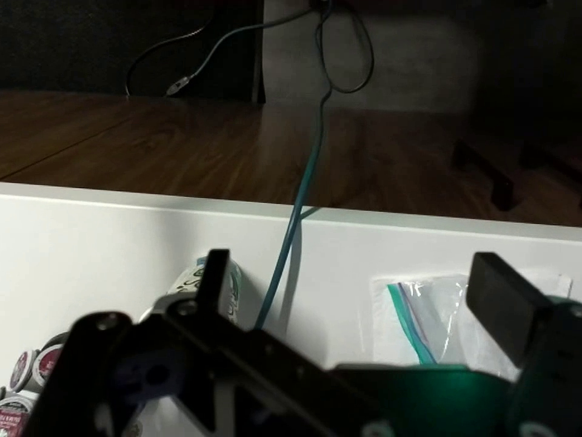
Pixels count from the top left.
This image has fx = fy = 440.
<question>which is deeper the surface at (377, 209) or the surface at (276, 380)</question>
<answer>the surface at (377, 209)</answer>
<question>How far does the surface at (276, 380) sit from the surface at (285, 209) (cm)? A rough figure will do.</question>
<answer>38 centimeters</answer>
<question>Range to the surface at (46, 48) (cm)? A rough figure will do.</question>
<answer>123 centimeters</answer>
